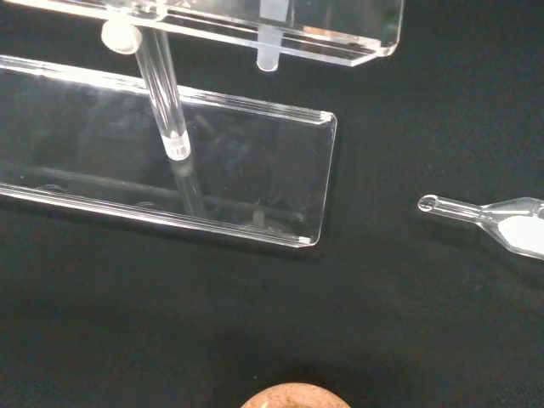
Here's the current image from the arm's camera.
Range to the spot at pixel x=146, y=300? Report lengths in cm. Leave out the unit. 30.6
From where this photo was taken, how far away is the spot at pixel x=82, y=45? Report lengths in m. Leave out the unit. 0.368
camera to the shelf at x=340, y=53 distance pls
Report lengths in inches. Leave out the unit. 6.6
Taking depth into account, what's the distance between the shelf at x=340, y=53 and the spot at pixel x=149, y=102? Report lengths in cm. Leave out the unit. 21.4
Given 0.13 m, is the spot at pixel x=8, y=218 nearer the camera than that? nope
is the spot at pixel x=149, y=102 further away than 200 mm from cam yep
